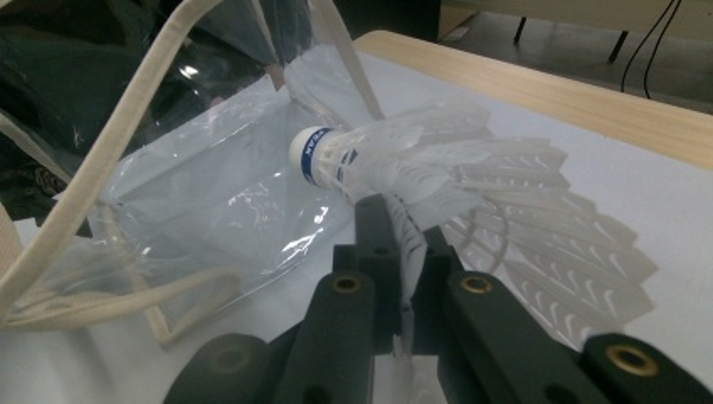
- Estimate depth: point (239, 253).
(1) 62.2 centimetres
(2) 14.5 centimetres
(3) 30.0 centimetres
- 3
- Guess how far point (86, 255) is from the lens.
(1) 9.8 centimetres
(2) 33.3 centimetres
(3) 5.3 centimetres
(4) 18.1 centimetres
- 2
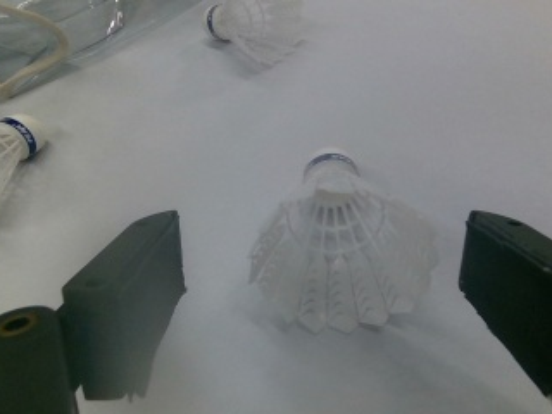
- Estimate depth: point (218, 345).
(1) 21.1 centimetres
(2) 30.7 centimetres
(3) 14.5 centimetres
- 3
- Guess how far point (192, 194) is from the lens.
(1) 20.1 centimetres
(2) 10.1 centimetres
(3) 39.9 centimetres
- 1
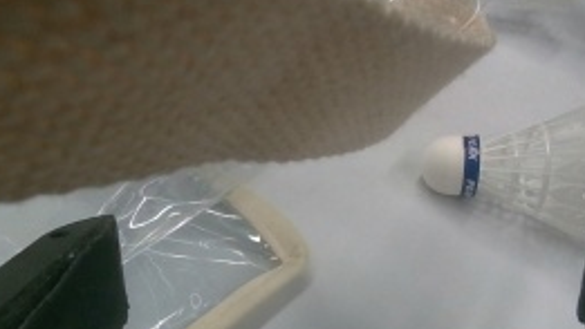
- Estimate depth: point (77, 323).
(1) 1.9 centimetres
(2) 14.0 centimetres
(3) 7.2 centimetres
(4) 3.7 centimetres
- 3
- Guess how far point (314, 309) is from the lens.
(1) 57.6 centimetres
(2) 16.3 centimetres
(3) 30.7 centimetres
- 2
